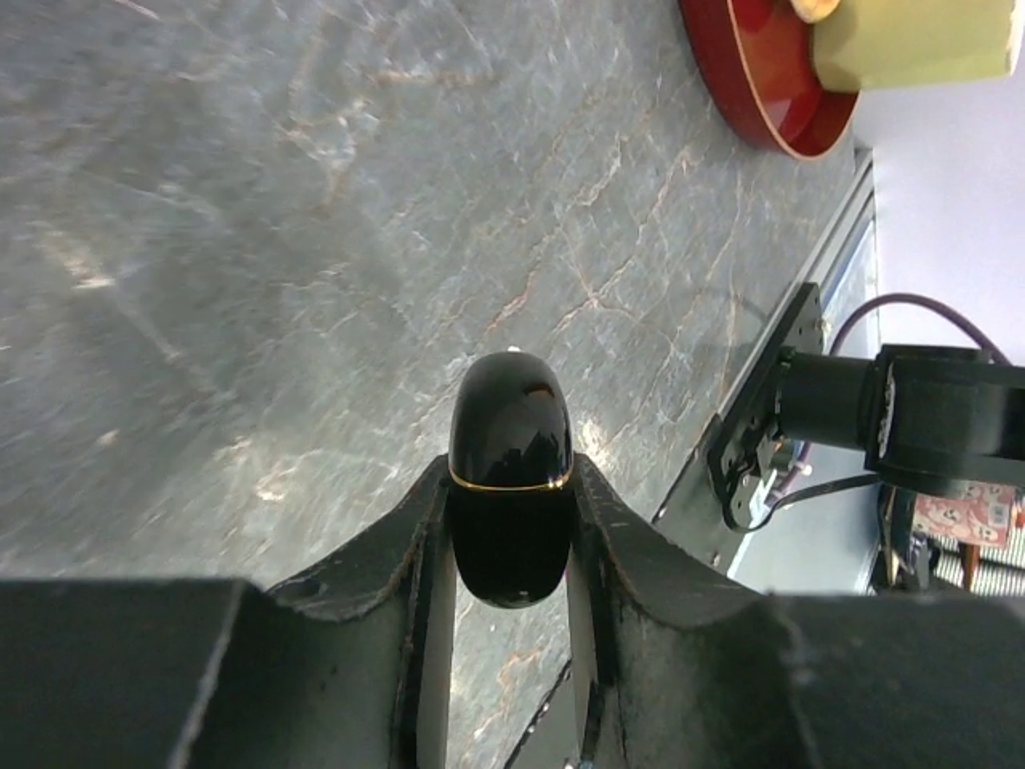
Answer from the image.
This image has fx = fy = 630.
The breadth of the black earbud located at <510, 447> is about 0.021 m.
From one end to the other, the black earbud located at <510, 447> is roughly 0.049 m.
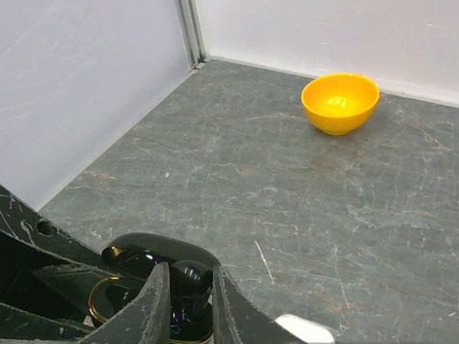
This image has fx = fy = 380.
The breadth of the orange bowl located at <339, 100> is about 0.113 m.
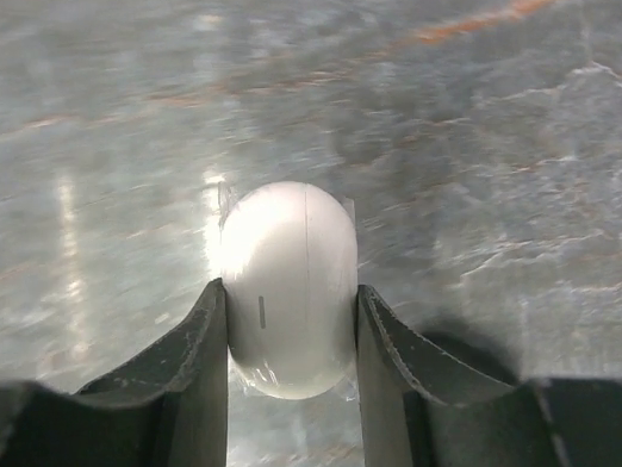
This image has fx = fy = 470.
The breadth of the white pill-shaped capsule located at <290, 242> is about 0.037 m.
